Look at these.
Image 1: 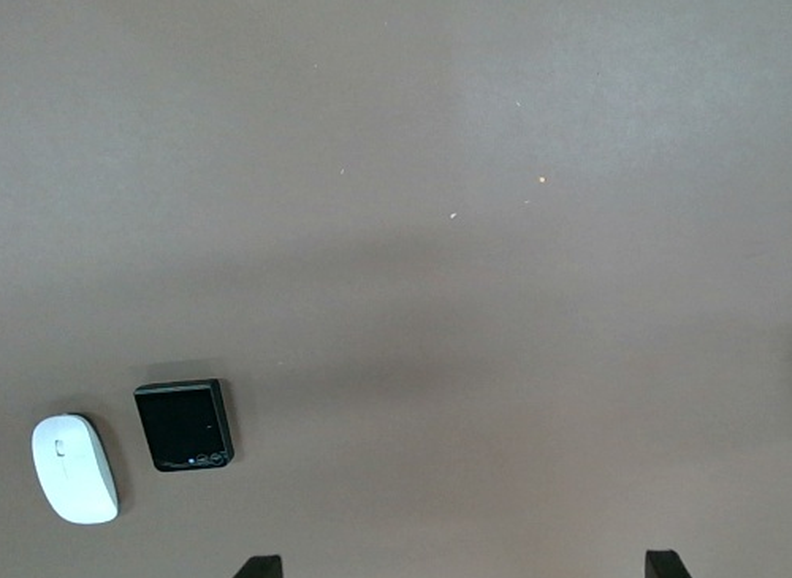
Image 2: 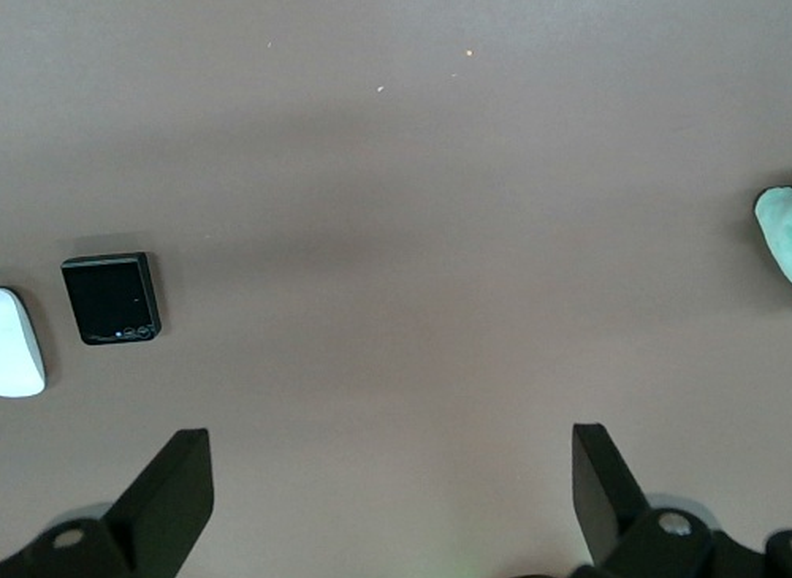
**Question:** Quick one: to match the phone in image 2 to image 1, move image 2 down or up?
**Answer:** down

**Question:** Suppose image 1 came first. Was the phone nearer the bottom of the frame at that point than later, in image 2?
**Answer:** yes

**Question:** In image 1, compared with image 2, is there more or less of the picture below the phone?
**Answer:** less

